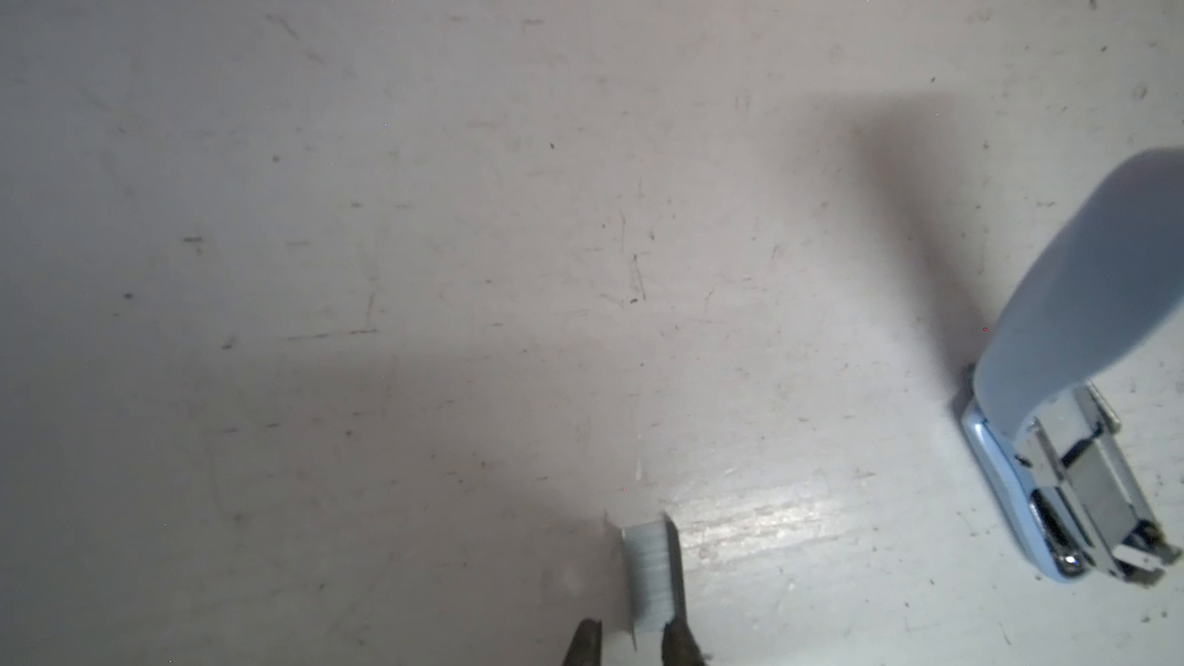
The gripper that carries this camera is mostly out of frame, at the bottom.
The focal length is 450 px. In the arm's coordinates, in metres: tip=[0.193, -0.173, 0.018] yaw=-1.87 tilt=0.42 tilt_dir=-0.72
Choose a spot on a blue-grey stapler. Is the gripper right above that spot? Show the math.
Blue-grey stapler: at (1113, 273)
Spot straight below the gripper: (616, 611)
Gap right in the picture ≈ 0.060 m
Gap up in the picture ≈ 0.068 m
Picture right, in the arm's axes = (cos(yaw), sin(yaw)) = (cos(-1.87), sin(-1.87)) = (-0.295, -0.956)
Picture up, in the arm's axes = (-sin(yaw), cos(yaw)) = (0.956, -0.295)
Move = gap right · picture right + gap up · picture up = 0.060 · (-0.295, -0.956) + 0.068 · (0.956, -0.295) = (0.047, -0.077) m
Goal = tip + move = (0.193, -0.173) + (0.047, -0.077) = (0.240, -0.250) m
Length of the move = √(0.047² + (-0.077)²) = 0.090 m
Lined up (within 0.02 m)? 0.090 ≥ 0.02, so no
